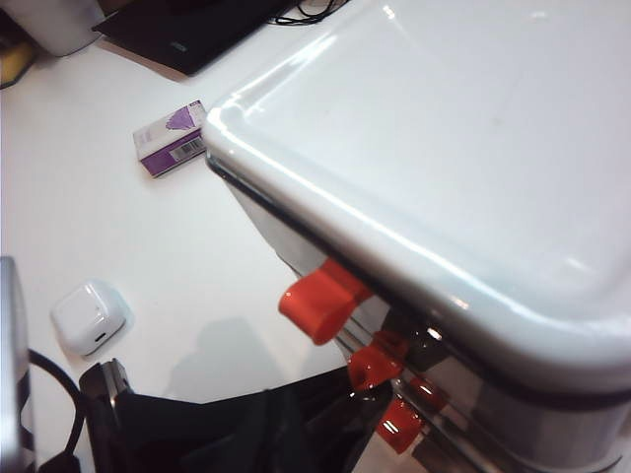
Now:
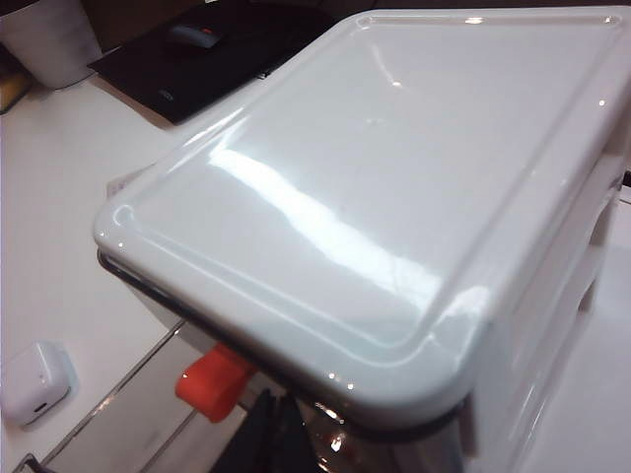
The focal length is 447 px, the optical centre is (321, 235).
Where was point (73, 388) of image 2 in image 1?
[128, 320]
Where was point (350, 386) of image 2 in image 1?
moved
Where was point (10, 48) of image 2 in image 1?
[13, 17]
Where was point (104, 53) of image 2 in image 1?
[107, 16]
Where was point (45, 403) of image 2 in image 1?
[105, 333]
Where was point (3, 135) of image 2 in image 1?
[16, 104]
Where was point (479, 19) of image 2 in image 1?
out of view
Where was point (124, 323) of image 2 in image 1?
[169, 259]
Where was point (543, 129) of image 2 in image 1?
out of view
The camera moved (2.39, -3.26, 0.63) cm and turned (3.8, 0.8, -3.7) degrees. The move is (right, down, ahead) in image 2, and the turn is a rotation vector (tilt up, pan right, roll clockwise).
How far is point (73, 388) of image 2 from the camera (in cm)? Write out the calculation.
Same point in image 1: (128, 320)
Lens distortion: small
Corrected for the turn = (128, 320) rotated by (-3.8, -0.8, 3.7) degrees = (112, 339)
Parallax in y = 339 - 388 = -49 px
Pixels from centre = 339 - 235 = 104 px
Depth = (focal length * move down - pixels from centre * move ahead) / parallax = (447 * (-3.26) - 104 * 0.63) / (-49) = (-1457.22 - 65.52) / (-49) = -1522.74 / (-49) = 31.1 cm
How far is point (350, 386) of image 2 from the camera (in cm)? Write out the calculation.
Same point in image 1: it moved, so can't triangulate
Depth ≈ 8.5 cm
